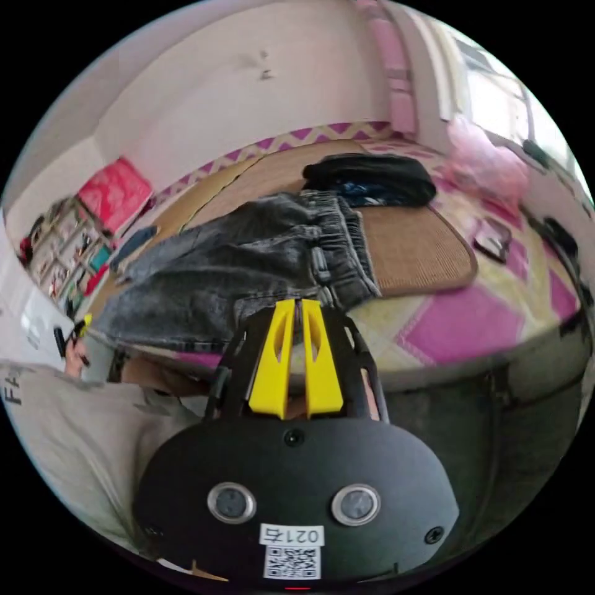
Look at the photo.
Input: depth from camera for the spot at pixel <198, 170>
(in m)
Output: Approximately 1.763 metres.
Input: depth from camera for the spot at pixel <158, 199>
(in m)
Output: Approximately 2.056 metres.
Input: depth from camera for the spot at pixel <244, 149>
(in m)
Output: Approximately 1.584 metres.
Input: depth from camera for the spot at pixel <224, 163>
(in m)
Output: Approximately 1.726 metres.
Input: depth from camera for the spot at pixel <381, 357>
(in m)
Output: Approximately 0.305 metres.
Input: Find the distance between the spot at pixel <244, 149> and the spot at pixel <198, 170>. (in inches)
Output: Approximately 29.6 inches.
